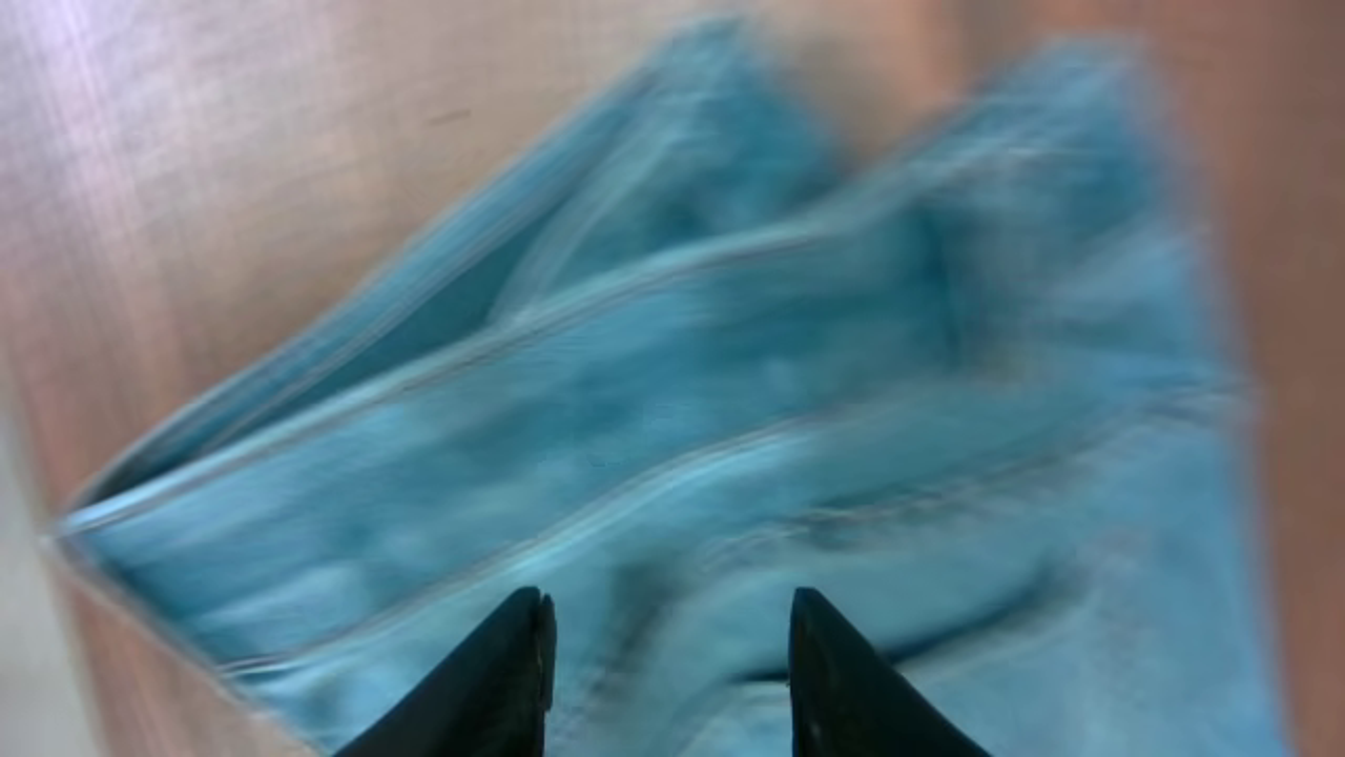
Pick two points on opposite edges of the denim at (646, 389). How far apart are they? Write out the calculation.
Real size ≈ 27.4 cm
Opposite edges: (219, 389), (1243, 389)
Apparent size = 1243 - 219 = 1024 px
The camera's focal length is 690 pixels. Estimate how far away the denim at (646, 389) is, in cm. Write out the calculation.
Distance from the camera = focal length × real size / apparent size = 690 × 27.4 / 1024 = 18.5 cm
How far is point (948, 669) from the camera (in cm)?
20.4
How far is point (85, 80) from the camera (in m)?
0.13
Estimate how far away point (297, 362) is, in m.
0.15
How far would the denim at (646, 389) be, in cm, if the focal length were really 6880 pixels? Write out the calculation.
Distance from the camera = focal length × real size / apparent size = 6880 × 27.4 / 1024 = 184.1 cm
